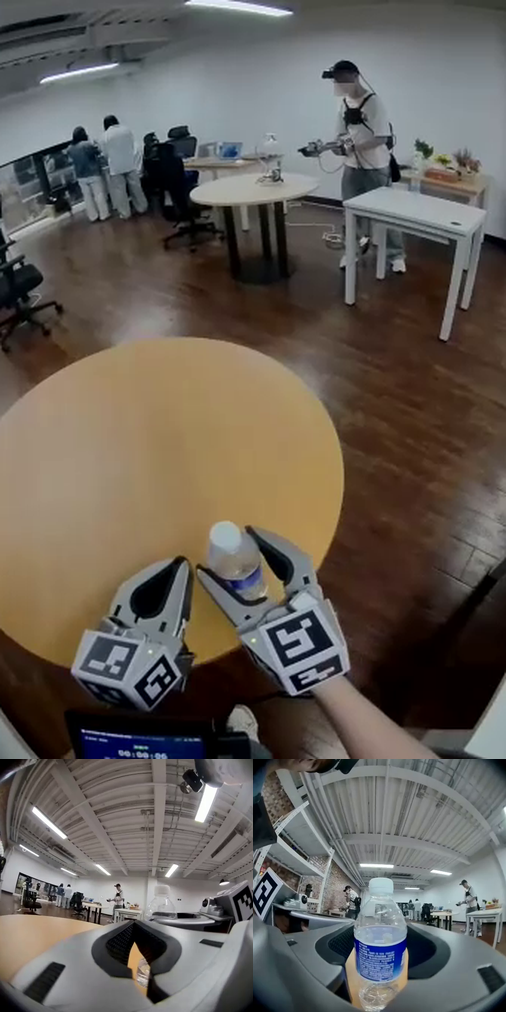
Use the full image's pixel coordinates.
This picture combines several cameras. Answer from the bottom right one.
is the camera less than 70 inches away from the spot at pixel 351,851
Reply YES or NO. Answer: NO
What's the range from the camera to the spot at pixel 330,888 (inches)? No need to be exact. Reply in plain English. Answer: Seen from the camera, the spot at pixel 330,888 lies at a depth of 83 inches.
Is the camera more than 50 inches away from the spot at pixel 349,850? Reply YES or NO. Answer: YES
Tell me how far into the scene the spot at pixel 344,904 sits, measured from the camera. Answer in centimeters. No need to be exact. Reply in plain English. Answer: The range from the camera to the spot at pixel 344,904 is 309 centimeters.
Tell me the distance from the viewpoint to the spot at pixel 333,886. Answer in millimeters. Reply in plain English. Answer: The spot at pixel 333,886 has a depth from the camera of 2261 millimeters.
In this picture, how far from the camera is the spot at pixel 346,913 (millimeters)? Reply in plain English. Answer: The z-distance from the camera to the spot at pixel 346,913 is 1997 millimeters.
